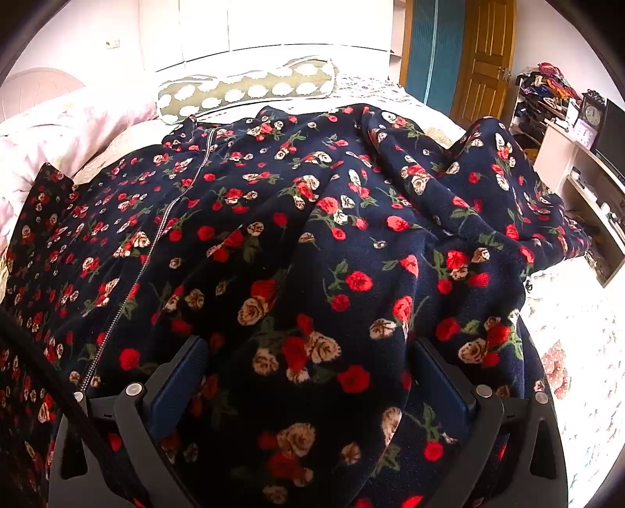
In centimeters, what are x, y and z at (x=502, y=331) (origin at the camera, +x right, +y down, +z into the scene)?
(9.5, 3.0, 8.6)

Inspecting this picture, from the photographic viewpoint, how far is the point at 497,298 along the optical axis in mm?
95

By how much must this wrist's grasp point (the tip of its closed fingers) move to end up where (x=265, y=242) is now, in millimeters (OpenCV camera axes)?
(-26, -52, 6)

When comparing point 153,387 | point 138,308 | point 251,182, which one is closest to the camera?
point 153,387

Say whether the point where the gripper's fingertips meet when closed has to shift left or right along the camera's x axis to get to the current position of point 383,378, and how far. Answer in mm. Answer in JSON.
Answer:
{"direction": "right", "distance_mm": 30}

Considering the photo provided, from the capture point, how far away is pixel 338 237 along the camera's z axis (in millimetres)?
138

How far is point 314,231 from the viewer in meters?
0.138

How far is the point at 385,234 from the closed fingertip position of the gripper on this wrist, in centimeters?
7.7

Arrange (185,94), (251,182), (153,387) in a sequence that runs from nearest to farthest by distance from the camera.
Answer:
(153,387) → (251,182) → (185,94)

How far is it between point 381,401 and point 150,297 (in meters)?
0.128

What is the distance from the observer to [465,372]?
0.298 feet

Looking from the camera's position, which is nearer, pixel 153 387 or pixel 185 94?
pixel 153 387

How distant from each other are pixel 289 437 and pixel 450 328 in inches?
3.61

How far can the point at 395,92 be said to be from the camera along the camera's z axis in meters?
0.689

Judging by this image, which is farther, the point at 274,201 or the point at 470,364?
the point at 274,201

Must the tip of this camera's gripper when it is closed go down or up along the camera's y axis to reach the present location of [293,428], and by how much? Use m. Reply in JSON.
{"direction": "down", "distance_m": 0.027}

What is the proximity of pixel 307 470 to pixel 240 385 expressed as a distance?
47mm

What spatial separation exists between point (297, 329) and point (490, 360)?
0.096 m

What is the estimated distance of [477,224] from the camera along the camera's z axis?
0.118m

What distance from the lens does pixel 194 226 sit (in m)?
0.153

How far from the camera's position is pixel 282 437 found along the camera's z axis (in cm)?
7.8

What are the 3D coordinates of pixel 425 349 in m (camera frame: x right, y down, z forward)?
(0.051, 0.035, 0.091)

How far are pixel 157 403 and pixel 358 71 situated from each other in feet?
7.410

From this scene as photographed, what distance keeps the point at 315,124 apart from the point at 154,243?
7.85 inches

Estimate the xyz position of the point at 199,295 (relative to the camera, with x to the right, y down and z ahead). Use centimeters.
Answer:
(-5.6, 1.4, 11.5)

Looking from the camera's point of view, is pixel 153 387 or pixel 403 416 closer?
pixel 153 387

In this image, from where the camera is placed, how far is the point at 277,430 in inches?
3.15
